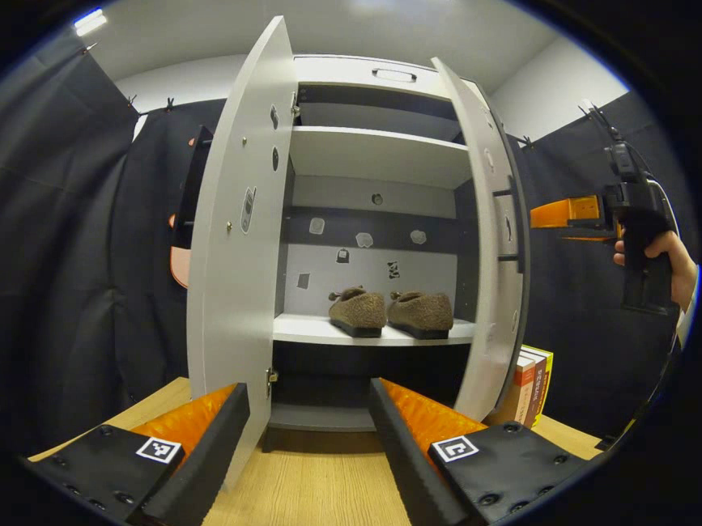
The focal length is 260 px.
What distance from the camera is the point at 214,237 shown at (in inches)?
6.98

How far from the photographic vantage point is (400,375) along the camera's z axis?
2.381 ft

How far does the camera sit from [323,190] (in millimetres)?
714

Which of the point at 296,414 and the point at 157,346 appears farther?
the point at 157,346

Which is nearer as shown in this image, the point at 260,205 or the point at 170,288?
the point at 260,205

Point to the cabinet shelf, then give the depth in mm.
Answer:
(374,341), 437 mm

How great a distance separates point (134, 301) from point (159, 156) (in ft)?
2.254

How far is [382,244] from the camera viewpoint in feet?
2.396

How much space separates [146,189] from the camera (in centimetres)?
74.2

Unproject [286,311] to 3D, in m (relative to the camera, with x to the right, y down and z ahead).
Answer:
(-0.178, 0.154, 0.694)

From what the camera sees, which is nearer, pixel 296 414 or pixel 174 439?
pixel 174 439

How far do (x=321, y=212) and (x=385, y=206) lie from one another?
183 millimetres

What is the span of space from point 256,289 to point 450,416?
268 mm

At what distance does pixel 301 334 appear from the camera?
0.425 meters

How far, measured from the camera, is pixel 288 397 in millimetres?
529

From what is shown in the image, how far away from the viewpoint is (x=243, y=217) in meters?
0.241

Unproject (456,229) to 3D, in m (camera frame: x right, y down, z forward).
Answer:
(0.329, -0.117, 0.752)

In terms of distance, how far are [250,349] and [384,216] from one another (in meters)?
0.567
